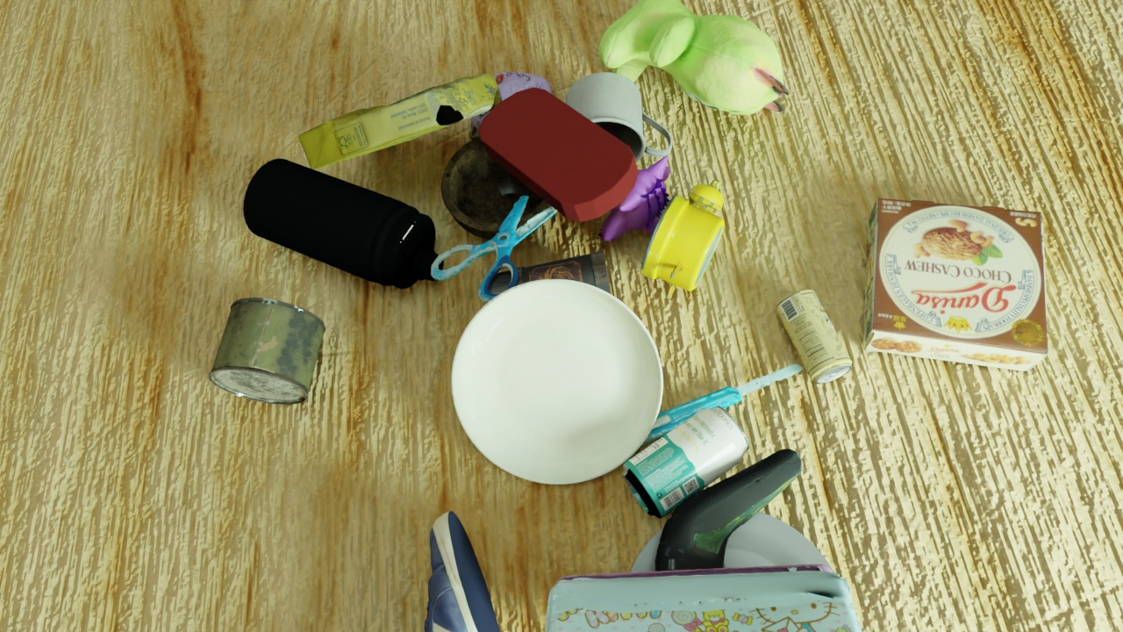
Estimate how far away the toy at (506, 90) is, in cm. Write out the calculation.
Edge pixels: (469, 133), (551, 85)
True size across the view ≈ 10.5 cm
Size in pixels = √((551 − 469)² + (133 − 85)²) = 95 px
Focal length ≈ 810 px
Depth = focal length × true size / size in pixels = 810 × 10.5 / 95 = 89.5 cm
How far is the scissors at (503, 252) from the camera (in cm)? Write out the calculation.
Edge pixels: (445, 280), (549, 206)
True size across the view ≈ 11.8 cm
Size in pixels = √((549 − 445)² + (280 − 206)²) = 128 px
Depth = focal length × true size / size in pixels = 810 × 11.8 / 128 = 74.7 cm
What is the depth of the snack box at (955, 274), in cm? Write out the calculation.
Edge pixels: (866, 285), (1044, 283)
True size across the view ≈ 16.1 cm
Size in pixels = √((1044 − 866)² + (285 − 283)²) = 178 px
Depth = focal length × true size / size in pixels = 810 × 16.1 / 178 = 73.3 cm
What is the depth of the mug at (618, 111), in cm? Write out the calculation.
Edge pixels: (578, 79), (671, 151)
True size across the view ≈ 12.1 cm
Size in pixels = √((671 − 578)² + (151 − 79)²) = 118 px
Depth = focal length × true size / size in pixels = 810 × 12.1 / 118 = 83.1 cm
